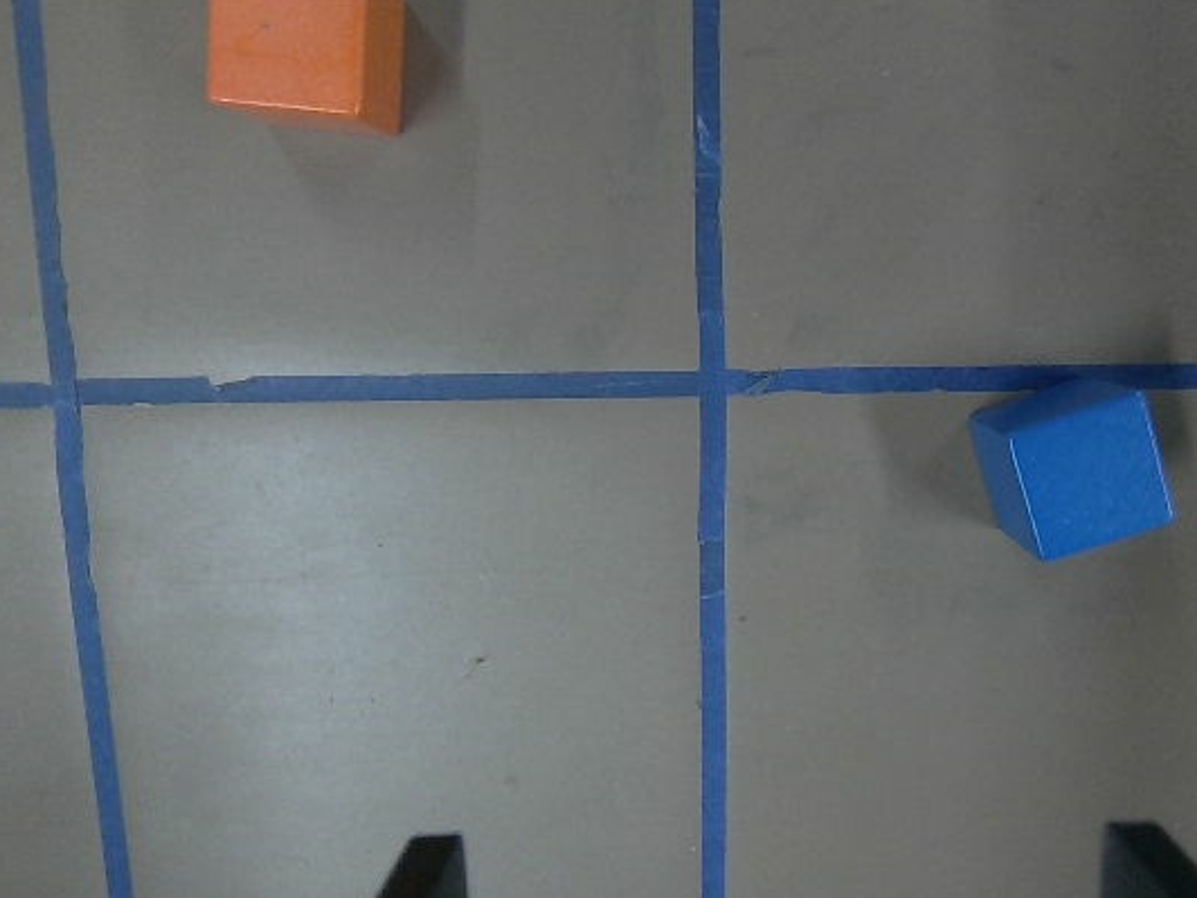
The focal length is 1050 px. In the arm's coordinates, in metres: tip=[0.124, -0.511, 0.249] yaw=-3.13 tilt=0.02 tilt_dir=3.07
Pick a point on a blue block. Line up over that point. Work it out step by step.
Blue block: pixel (1067, 453)
Spot straight below the gripper: (717, 550)
Offset right in the picture: about 0.117 m
Offset up in the picture: about 0.041 m
Picture right, in the arm's axes = (cos(yaw), sin(yaw)) = (cos(-3.13), sin(-3.13)) = (-1.000, -0.012)
Picture up, in the arm's axes = (-sin(yaw), cos(yaw)) = (0.012, -1.000)
Move = offset right * picture right + offset up * picture up = 0.117 * (-1.000, -0.012) + 0.041 * (0.012, -1.000) = (-0.117, -0.042) m
New position = tip + move = (0.124, -0.511) + (-0.117, -0.042) = (0.007, -0.553) m
Distance to move = sqrt((-0.117)^2 + (-0.042)^2) = 0.124 m
Lined up already (within 0.02 m)? 0.124 >= 0.02, so no
